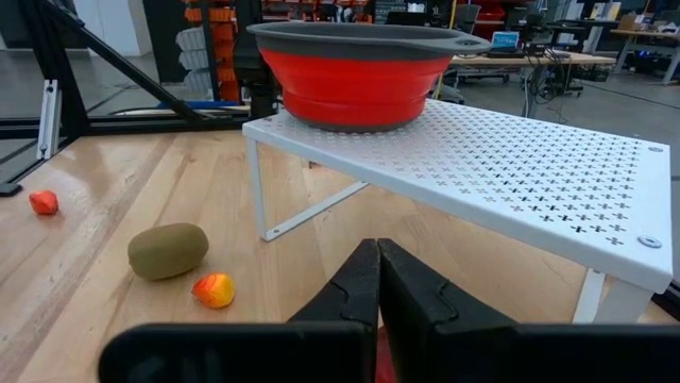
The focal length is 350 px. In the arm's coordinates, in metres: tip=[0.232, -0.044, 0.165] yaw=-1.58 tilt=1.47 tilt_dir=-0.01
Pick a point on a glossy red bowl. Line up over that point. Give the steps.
Glossy red bowl: at (357, 70)
Where the gripper would land: below the picture
Error right in the picture: about 0.000 m
Error up in the picture: about 0.170 m
Picture right, in the arm's axes = (cos(yaw), sin(yaw)) = (cos(-1.58), sin(-1.58)) = (-0.009, -1.000)
Picture up, in the arm's axes = (-sin(yaw), cos(yaw)) = (1.000, -0.009)
Move = error right * picture right + error up * picture up = 0.000 * (-0.009, -1.000) + 0.170 * (1.000, -0.009) = (0.170, -0.002) m
Goal = tip + move = (0.232, -0.044) + (0.170, -0.002) = (0.402, -0.046) m
Distance to move = sqrt(0.170^2 + (-0.002)^2) = 0.170 m
Lined up before moving (within 0.02 m)? 0.170 >= 0.02, so no
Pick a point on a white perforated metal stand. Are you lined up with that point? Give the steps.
White perforated metal stand: at (560, 185)
Where the gripper would land: below the picture
Error right in the picture: about 0.132 m
Error up in the picture: about 0.113 m
Picture right, in the arm's axes = (cos(yaw), sin(yaw)) = (cos(-1.58), sin(-1.58)) = (-0.009, -1.000)
Picture up, in the arm's axes = (-sin(yaw), cos(yaw)) = (1.000, -0.009)
Move = error right * picture right + error up * picture up = 0.132 * (-0.009, -1.000) + 0.113 * (1.000, -0.009) = (0.112, -0.133) m
Goal = tip + move = (0.232, -0.044) + (0.112, -0.133) = (0.344, -0.177) m
Distance to move = sqrt(0.112^2 + (-0.133)^2) = 0.174 m
Lined up (within 0.02 m)? 0.174 >= 0.02, so no
